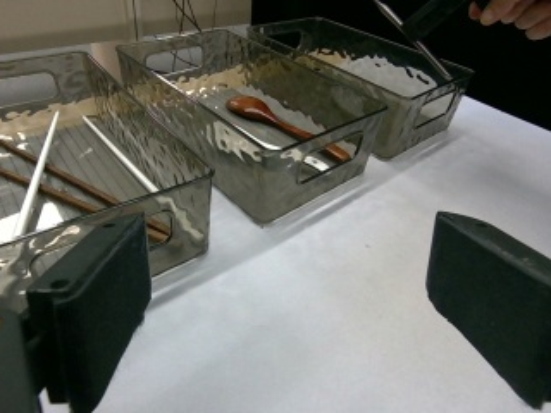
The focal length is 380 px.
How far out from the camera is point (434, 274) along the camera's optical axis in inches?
3.79

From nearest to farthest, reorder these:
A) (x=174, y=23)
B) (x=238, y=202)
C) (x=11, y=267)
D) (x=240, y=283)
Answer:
(x=11, y=267) → (x=240, y=283) → (x=238, y=202) → (x=174, y=23)

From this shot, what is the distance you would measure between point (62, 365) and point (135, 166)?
318mm

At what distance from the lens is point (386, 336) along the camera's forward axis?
0.838ft

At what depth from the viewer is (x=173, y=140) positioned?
0.280 metres

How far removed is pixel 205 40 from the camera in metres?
0.471

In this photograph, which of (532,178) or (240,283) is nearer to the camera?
(240,283)

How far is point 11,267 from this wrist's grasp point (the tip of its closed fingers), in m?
0.161

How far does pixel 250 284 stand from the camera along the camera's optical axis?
274 millimetres

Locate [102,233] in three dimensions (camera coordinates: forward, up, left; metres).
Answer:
(0.083, -0.006, 0.039)

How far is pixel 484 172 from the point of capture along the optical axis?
0.433 metres

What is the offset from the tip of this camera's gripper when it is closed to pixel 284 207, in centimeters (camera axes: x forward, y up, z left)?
(21.4, 0.7, -0.3)

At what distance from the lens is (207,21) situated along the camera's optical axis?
1649 mm

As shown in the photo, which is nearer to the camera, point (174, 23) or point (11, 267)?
point (11, 267)

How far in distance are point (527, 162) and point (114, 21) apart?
1394mm

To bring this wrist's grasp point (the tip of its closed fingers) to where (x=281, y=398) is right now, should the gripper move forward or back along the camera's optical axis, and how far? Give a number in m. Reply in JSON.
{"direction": "forward", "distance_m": 0.102}

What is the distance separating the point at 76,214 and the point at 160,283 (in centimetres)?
10.4

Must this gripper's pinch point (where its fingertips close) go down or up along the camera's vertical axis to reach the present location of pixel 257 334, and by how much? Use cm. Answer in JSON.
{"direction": "down", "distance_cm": 7.6}

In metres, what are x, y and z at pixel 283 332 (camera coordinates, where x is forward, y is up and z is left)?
(0.247, -0.084, -0.005)

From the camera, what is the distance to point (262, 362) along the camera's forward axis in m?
0.231

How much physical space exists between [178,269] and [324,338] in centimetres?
11.6

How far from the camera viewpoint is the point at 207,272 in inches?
10.90

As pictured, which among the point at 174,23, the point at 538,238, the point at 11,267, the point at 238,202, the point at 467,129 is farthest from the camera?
the point at 174,23

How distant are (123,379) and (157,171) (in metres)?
0.175

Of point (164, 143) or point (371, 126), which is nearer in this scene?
point (164, 143)

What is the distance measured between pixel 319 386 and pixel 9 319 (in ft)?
0.657

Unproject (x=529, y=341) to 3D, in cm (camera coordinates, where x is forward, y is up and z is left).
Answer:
(7.1, -2.5, -4.7)
